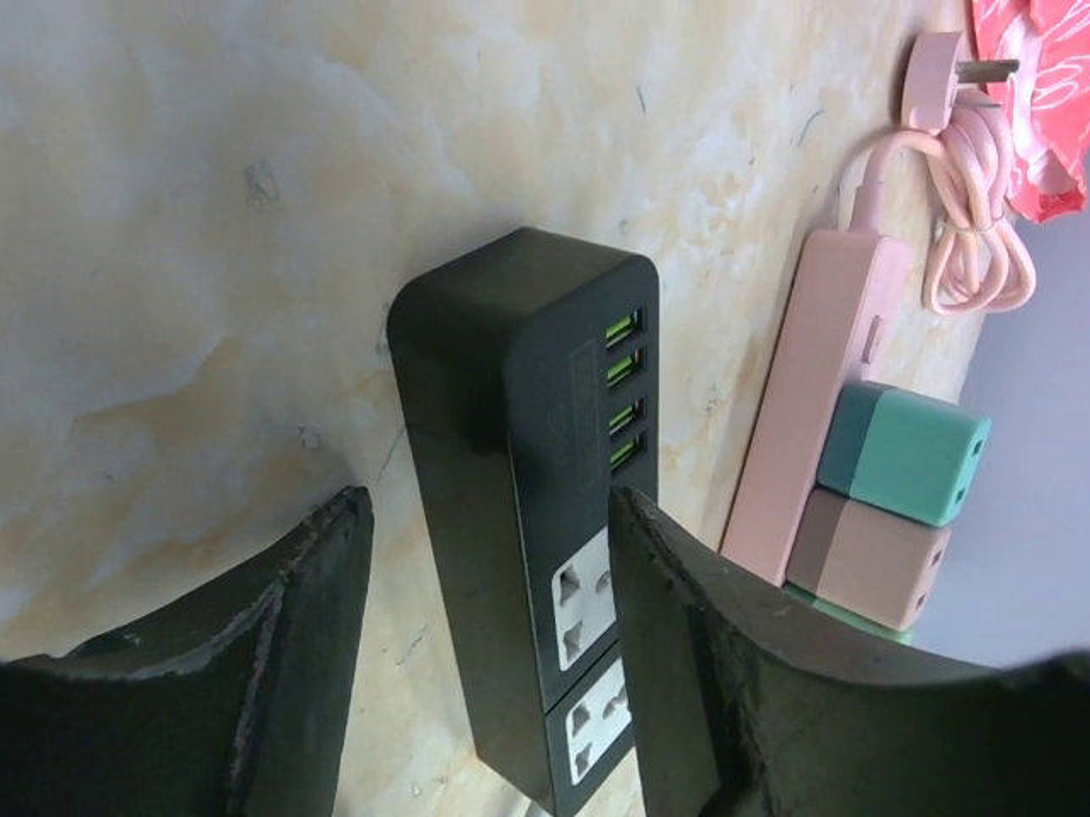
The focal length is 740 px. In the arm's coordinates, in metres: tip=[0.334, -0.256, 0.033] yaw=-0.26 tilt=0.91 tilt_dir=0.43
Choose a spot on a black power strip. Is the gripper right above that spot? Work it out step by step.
Black power strip: pixel (522, 327)
Spot straight below the gripper: (487, 504)
Gap right in the image: about -0.002 m
Gap up in the image: about 0.039 m
Image right, in the arm's axes = (cos(yaw), sin(yaw)) = (cos(-0.26), sin(-0.26)) = (0.966, -0.257)
Image up, in the arm's axes = (-sin(yaw), cos(yaw)) = (0.257, 0.966)
Move = gap right * image right + gap up * image up = -0.002 * (0.966, -0.257) + 0.039 * (0.257, 0.966) = (0.008, 0.038) m
New position = tip + move = (0.334, -0.256) + (0.008, 0.038) = (0.342, -0.218) m
Length of the move = sqrt(0.008^2 + 0.038^2) = 0.039 m
Lined up (within 0.02 m)? 0.039 >= 0.02, so no
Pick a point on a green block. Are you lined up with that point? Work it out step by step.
Green block: pixel (903, 441)
Spot straight below the gripper: (487, 504)
Gap right in the image: about 0.177 m
Gap up in the image: about -0.028 m, ignoring height (the point only appears above the landing spot because of the viewpoint)
Image right, in the arm's axes = (cos(yaw), sin(yaw)) = (cos(-0.26), sin(-0.26)) = (0.966, -0.257)
Image up, in the arm's axes = (-sin(yaw), cos(yaw)) = (0.257, 0.966)
Move = gap right * image right + gap up * image up = 0.177 * (0.966, -0.257) + (-0.028) * (0.257, 0.966) = (0.164, -0.073) m
New position = tip + move = (0.334, -0.256) + (0.164, -0.073) = (0.498, -0.329) m
Length of the move = sqrt(0.164^2 + (-0.073)^2) = 0.180 m
Lined up (within 0.02 m)? 0.180 >= 0.02, so no
